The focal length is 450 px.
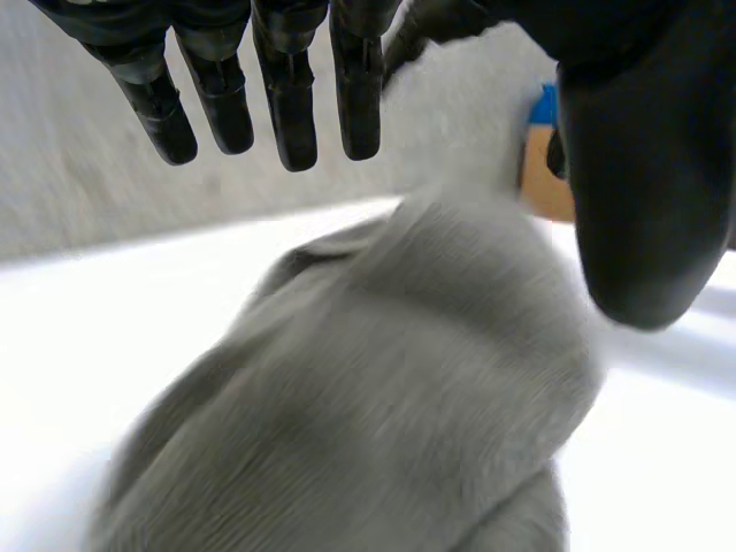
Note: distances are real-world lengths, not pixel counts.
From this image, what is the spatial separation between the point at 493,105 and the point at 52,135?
3.425ft

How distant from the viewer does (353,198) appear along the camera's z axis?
0.968 meters

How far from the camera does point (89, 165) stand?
2.024 ft

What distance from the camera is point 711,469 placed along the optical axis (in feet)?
0.962

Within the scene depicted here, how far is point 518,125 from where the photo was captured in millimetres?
1351

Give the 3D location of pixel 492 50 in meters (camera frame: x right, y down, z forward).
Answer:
(0.323, -0.601, 1.172)

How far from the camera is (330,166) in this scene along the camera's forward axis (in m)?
0.904

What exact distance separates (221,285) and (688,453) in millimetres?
444

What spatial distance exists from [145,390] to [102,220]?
44.1 cm

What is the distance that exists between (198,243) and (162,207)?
91 mm

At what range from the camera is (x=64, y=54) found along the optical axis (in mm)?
569

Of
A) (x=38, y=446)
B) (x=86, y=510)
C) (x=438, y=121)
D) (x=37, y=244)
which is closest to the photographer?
(x=86, y=510)

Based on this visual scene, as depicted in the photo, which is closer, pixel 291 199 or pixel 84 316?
pixel 84 316

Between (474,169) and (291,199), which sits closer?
(291,199)

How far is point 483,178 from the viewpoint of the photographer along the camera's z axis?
1294mm

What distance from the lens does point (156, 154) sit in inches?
26.56

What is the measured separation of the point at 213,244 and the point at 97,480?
0.470 metres

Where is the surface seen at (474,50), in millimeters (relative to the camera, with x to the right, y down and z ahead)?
(263, -575, 1121)

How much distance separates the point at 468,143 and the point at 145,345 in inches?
40.68

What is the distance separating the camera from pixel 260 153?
792 millimetres

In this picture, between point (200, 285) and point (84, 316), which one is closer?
point (84, 316)

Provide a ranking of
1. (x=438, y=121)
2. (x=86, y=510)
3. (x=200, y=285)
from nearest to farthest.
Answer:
(x=86, y=510)
(x=200, y=285)
(x=438, y=121)

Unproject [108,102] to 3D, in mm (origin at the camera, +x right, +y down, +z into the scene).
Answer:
(-358, -244, 615)
